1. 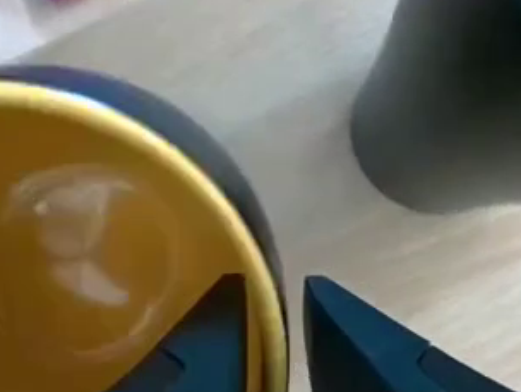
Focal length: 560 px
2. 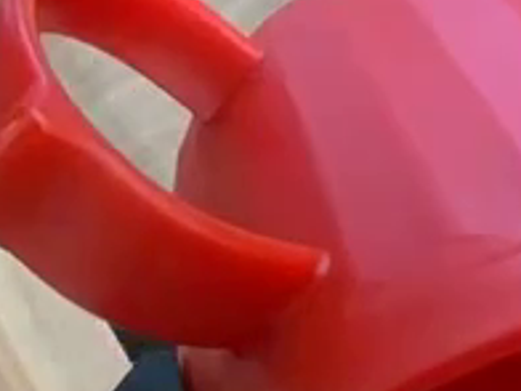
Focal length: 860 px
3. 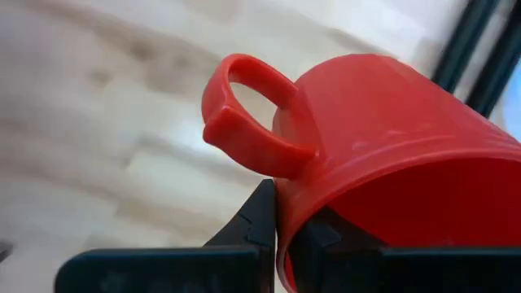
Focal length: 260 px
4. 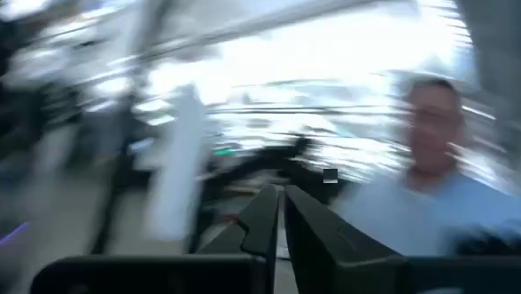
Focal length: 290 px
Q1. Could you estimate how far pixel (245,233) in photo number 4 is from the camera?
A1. 0.067 metres.

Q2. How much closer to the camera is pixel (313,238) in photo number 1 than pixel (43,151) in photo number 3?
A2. 0.066 metres.

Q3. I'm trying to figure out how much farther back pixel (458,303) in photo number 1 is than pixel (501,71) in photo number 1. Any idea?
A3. 0.116 metres.

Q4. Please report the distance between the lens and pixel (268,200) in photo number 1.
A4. 0.207 metres.

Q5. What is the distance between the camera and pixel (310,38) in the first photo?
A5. 0.217 metres.

